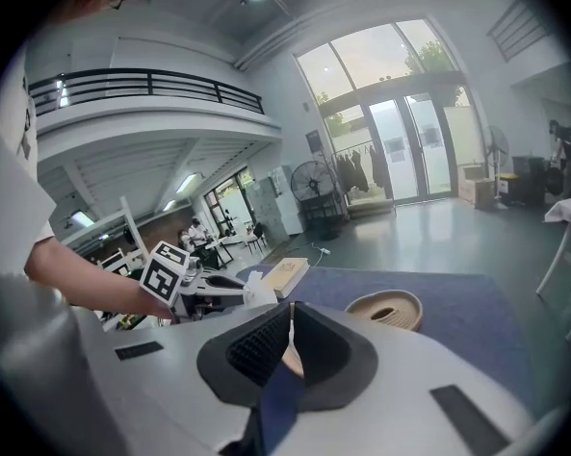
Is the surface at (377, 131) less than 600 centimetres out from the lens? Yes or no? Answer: Yes.
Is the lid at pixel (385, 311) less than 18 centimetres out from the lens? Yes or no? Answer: No.
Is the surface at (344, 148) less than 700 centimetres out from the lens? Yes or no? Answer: Yes.
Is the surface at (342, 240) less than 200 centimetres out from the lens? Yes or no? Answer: No.
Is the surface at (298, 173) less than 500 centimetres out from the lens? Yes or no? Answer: Yes.
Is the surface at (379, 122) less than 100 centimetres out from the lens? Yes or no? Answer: No.
